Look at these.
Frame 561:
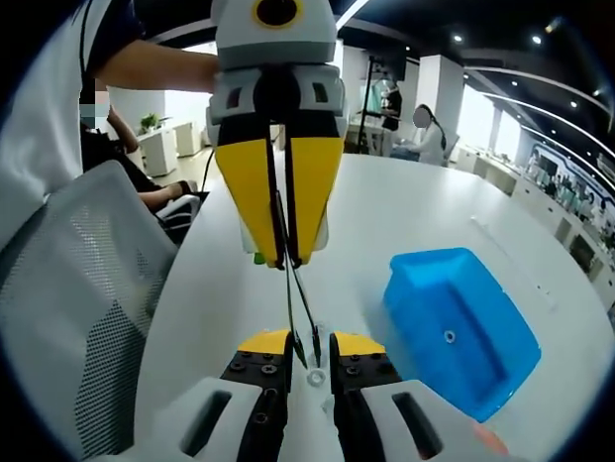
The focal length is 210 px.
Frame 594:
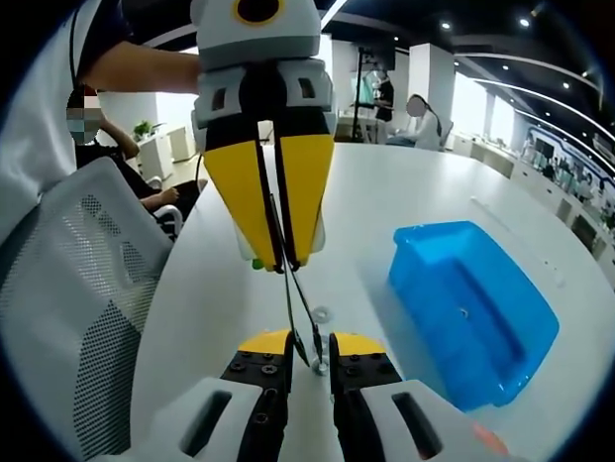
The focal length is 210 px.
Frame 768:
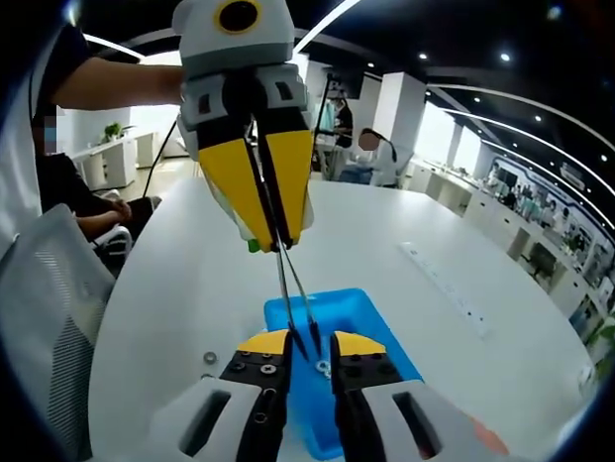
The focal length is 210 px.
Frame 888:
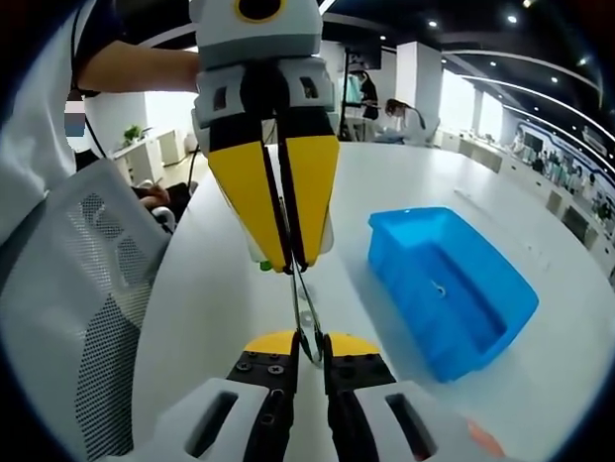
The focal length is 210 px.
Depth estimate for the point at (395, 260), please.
0.16 metres
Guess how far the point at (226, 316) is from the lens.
0.16 metres
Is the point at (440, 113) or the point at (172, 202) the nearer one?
the point at (172, 202)
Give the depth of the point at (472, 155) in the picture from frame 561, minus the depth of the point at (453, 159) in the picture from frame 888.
1.37 metres
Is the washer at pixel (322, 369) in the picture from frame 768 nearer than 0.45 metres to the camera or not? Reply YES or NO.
YES
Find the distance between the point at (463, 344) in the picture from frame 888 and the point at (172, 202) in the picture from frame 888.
1.00 metres
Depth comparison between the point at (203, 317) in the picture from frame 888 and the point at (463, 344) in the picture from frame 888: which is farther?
the point at (203, 317) in the picture from frame 888
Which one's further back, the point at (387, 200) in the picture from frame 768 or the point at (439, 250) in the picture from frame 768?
the point at (387, 200) in the picture from frame 768
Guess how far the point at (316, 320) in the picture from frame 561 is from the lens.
0.18 metres
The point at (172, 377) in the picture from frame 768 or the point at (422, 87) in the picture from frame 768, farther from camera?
the point at (422, 87) in the picture from frame 768
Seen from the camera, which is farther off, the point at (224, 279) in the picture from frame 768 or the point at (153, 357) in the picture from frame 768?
the point at (224, 279) in the picture from frame 768
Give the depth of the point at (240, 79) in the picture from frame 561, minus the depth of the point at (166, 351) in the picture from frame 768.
-0.07 metres
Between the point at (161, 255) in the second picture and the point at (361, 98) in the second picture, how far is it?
1.93 metres
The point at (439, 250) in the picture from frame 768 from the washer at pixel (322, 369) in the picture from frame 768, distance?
0.45 metres
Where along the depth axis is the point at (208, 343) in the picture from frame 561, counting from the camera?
0.15 metres
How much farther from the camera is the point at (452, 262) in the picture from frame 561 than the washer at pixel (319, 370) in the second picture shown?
0.08 metres
